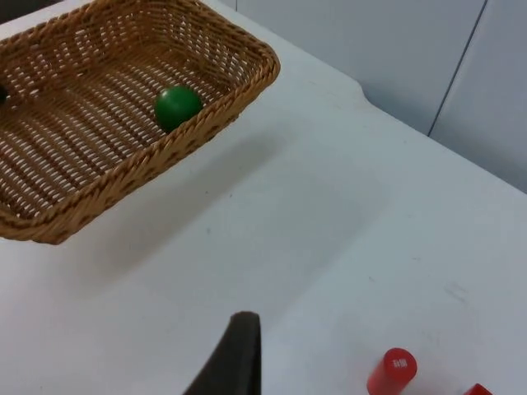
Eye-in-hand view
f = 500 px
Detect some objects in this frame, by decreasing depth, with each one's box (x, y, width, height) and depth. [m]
- brown wicker basket: [0, 0, 280, 244], 0.547 m
- green ball: [155, 86, 48, 46], 0.532 m
- red cylinder: [366, 348, 51, 47], 0.429 m

